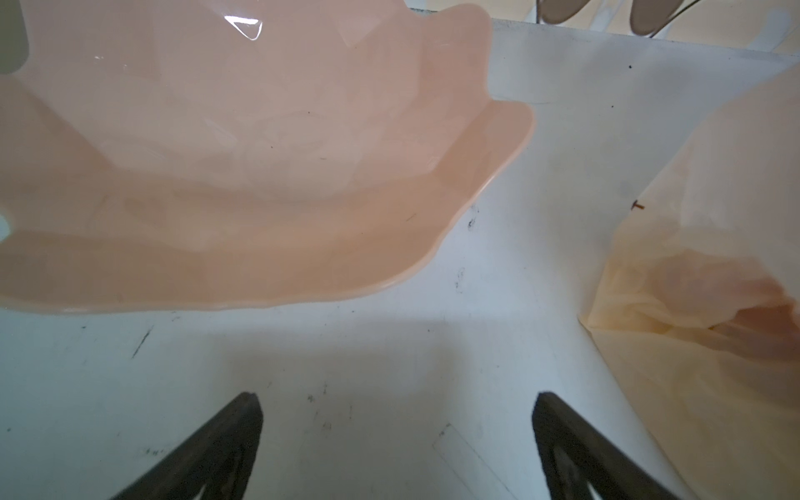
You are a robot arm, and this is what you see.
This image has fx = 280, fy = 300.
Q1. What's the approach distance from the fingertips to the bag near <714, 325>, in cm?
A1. Approximately 4.4 cm.

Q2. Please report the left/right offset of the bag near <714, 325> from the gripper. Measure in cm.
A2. Roughly 15.6 cm right.

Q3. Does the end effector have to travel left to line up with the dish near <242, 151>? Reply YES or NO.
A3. YES

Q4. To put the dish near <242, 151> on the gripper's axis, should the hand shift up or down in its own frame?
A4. Go up.

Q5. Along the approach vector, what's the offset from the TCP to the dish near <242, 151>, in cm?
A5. Roughly 12.5 cm ahead of the tips.

